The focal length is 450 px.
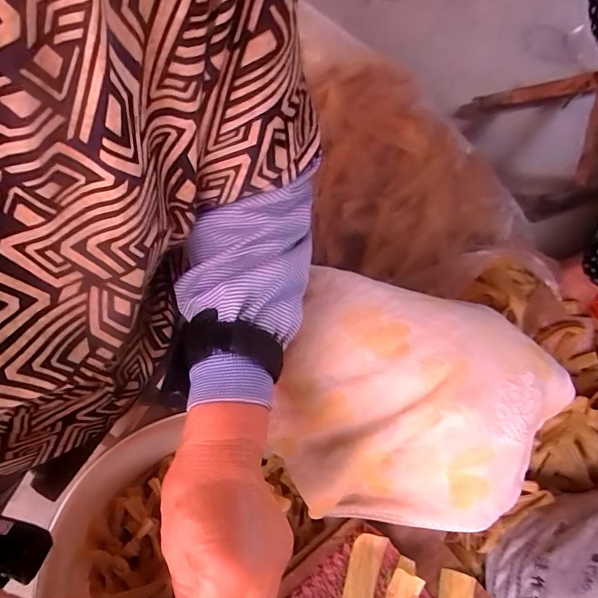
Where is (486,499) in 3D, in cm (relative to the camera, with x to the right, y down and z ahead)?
(13.2, 14.7, 32.3)

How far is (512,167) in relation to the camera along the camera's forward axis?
108.7 centimetres

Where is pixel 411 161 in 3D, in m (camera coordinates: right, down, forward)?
(0.142, -0.171, 0.684)

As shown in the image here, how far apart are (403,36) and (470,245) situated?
27.11 inches

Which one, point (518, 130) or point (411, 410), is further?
point (518, 130)

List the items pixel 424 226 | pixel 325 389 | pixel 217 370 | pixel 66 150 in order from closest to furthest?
pixel 66 150 < pixel 217 370 < pixel 325 389 < pixel 424 226

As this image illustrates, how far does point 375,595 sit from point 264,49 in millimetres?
367

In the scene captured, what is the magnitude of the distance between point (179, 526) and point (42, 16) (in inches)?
9.03

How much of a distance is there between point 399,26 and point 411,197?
70.9cm

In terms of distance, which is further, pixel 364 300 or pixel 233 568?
pixel 364 300

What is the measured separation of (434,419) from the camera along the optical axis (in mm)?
304

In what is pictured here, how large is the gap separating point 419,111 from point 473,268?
0.24m

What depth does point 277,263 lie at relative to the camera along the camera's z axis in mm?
310

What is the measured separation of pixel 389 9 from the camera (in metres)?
1.23

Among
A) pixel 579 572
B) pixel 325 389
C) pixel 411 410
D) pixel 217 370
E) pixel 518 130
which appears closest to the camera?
pixel 217 370

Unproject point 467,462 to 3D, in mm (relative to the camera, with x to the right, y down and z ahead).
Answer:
(116, 119, 321)

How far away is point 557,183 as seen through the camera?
998mm

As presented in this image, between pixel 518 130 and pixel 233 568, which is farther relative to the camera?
pixel 518 130

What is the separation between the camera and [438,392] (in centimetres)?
30.5

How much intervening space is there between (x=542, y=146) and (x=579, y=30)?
0.27 meters

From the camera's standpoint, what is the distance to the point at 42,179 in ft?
0.64

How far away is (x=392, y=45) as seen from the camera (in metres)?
1.20

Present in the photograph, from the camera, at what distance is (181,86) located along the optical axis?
0.23 metres
